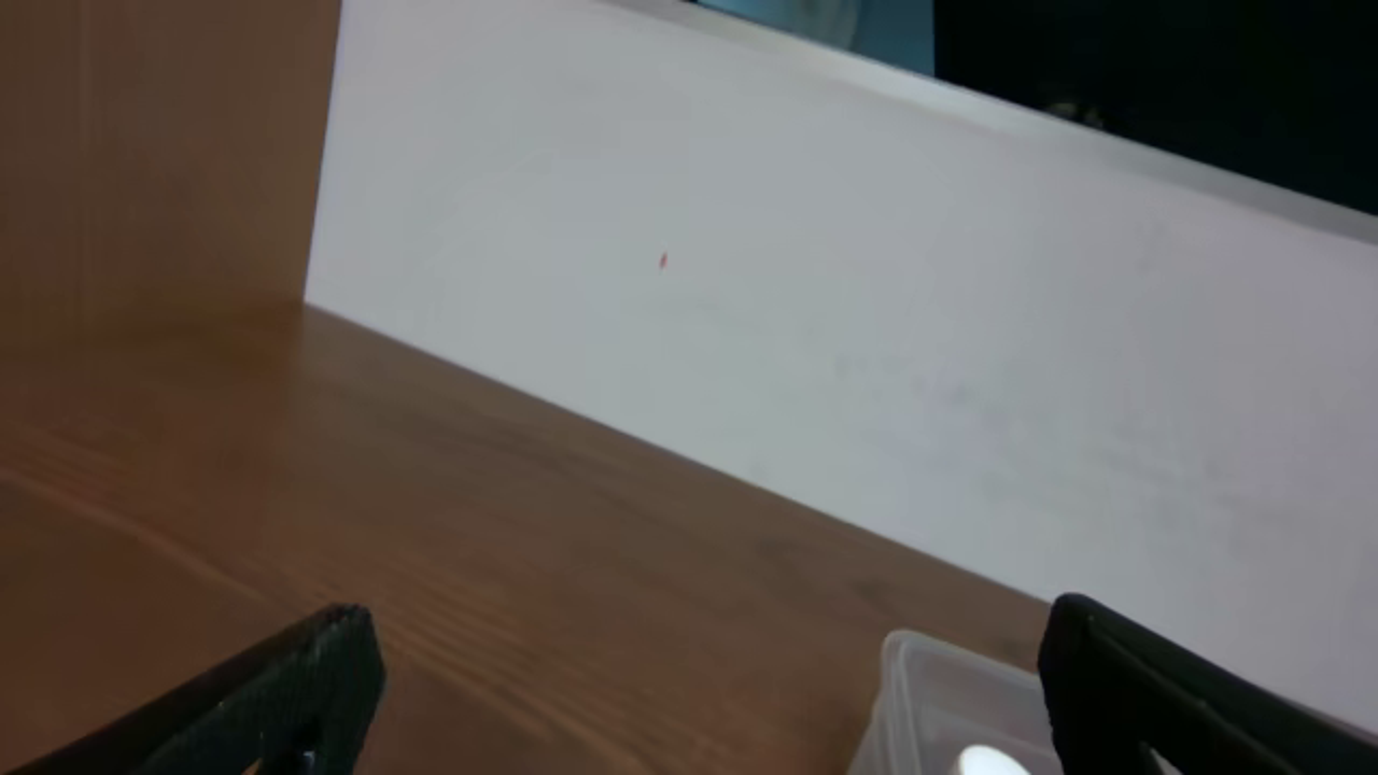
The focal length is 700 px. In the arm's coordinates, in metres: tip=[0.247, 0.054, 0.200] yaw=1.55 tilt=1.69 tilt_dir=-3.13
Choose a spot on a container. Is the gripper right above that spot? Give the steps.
Container: at (948, 702)
Spot straight below the gripper: below the picture
Offset right in the picture ≈ 0.171 m
Offset up in the picture ≈ 0.178 m
Picture right, in the arm's axes = (cos(yaw), sin(yaw)) = (cos(1.55), sin(1.55)) = (0.021, 1.000)
Picture up, in the arm's axes = (-sin(yaw), cos(yaw)) = (-1.000, 0.021)
Move = offset right × picture right + offset up × picture up = 0.171 × (0.021, 1.000) + 0.178 × (-1.000, 0.021) = (-0.174, 0.175) m
Goal = tip + move = (0.247, 0.054) + (-0.174, 0.175) = (0.073, 0.229) m
Length of the move = √((-0.174)² + 0.175²) = 0.247 m
Lined up (within 0.02 m)? 0.247 ≥ 0.02, so no
